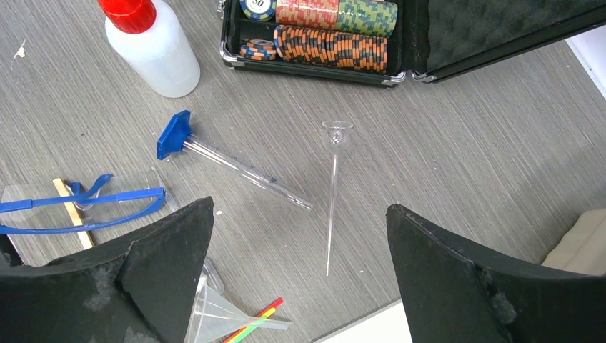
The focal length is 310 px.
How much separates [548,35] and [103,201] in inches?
16.48

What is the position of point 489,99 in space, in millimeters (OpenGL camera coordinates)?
(238, 94, -396)

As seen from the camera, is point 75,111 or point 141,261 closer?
point 141,261

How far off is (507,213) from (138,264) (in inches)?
16.63

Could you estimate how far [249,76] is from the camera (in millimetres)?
362

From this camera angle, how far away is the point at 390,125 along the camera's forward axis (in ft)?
1.23

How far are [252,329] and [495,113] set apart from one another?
393 mm

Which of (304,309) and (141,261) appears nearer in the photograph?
(141,261)

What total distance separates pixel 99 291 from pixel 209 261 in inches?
10.91

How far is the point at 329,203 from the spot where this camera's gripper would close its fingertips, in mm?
209

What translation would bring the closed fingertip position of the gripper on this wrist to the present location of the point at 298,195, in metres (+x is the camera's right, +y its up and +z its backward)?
(-0.004, -0.009, -0.203)

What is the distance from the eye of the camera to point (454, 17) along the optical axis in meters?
0.32

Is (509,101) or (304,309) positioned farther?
(509,101)

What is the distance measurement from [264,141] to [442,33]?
23.0 cm

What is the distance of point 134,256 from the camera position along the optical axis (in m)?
0.08

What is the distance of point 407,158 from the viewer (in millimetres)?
374

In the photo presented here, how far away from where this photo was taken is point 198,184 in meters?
0.34

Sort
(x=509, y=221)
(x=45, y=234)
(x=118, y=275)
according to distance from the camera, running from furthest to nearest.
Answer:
1. (x=509, y=221)
2. (x=45, y=234)
3. (x=118, y=275)

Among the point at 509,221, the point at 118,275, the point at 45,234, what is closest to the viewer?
the point at 118,275

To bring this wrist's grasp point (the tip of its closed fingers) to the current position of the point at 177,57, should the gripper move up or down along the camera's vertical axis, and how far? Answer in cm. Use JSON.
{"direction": "up", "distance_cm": 12.2}

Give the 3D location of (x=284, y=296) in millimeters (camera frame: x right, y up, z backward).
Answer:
(-22, -137, -338)

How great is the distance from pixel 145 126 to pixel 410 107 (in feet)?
1.02

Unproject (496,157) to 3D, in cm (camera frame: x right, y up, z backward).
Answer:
(24.2, 1.9, -38.8)

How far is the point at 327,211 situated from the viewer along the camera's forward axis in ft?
1.16

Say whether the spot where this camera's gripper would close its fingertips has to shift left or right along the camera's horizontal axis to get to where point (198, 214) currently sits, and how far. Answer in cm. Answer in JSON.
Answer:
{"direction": "left", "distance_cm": 4.1}

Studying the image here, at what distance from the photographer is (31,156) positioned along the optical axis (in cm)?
32.4

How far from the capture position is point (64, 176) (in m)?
0.33
